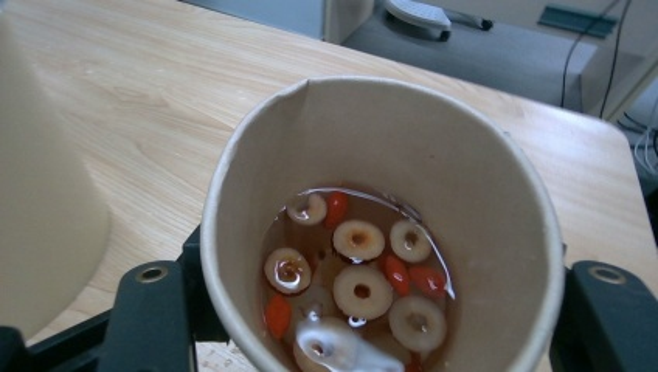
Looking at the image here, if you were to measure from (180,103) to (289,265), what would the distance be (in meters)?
0.251

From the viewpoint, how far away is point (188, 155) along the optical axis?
0.256 meters

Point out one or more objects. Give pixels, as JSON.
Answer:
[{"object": "paper cup", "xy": [373, 233]}]

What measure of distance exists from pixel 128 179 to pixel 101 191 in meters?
0.018

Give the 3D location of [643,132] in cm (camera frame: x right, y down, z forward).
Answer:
(125.2, -21.2, 133.1)

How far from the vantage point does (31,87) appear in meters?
0.134

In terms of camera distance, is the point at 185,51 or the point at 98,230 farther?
the point at 185,51

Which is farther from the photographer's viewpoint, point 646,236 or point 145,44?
point 145,44

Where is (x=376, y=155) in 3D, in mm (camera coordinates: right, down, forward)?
(18, -11, 123)

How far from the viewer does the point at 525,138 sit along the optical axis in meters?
0.301

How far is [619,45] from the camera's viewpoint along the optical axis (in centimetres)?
107.4

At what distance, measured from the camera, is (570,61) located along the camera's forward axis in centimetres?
171.6

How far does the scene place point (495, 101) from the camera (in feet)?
1.108

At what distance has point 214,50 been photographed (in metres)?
0.366

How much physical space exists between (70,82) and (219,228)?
13.28 inches

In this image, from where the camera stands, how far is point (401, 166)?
0.398 ft

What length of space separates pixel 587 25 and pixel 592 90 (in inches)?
17.04

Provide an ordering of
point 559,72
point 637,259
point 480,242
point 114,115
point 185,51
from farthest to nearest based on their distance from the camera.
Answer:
point 559,72 > point 185,51 > point 114,115 > point 637,259 > point 480,242
